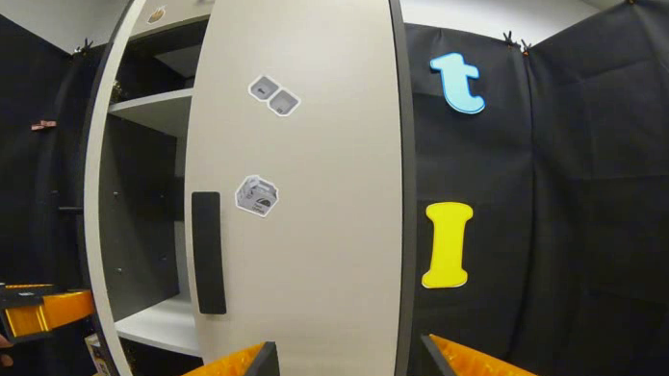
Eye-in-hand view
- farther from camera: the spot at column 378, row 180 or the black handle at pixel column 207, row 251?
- the spot at column 378, row 180
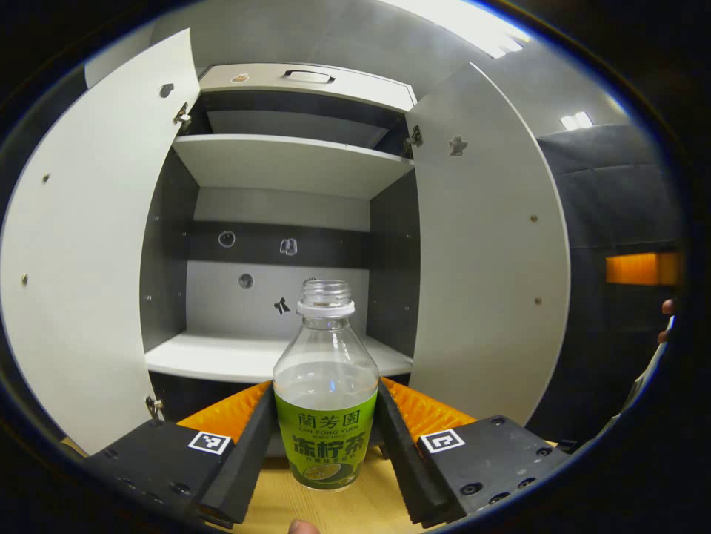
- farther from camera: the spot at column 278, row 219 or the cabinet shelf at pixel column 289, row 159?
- the spot at column 278, row 219
